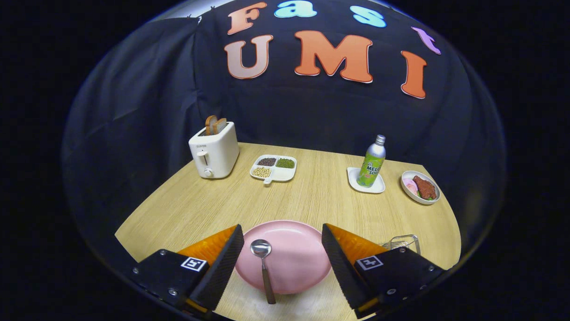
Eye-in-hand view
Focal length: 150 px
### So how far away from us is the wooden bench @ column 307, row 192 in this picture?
44.0 cm

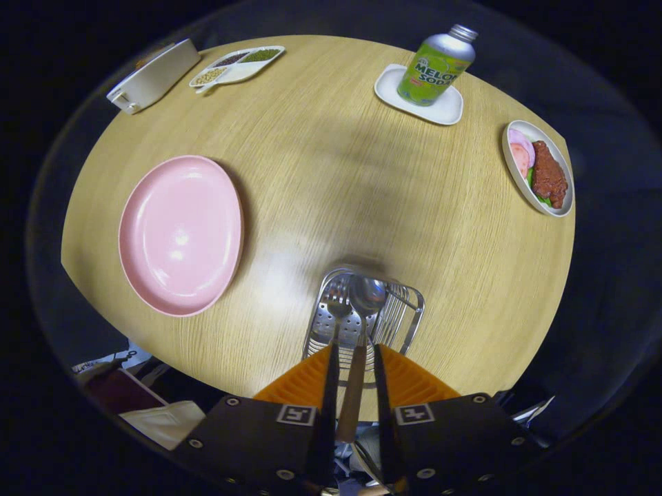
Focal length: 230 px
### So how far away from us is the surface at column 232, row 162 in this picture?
23.8 cm

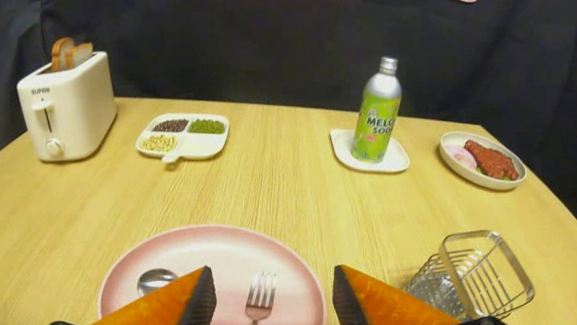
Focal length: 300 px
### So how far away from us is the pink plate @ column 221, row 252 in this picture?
29.3 cm

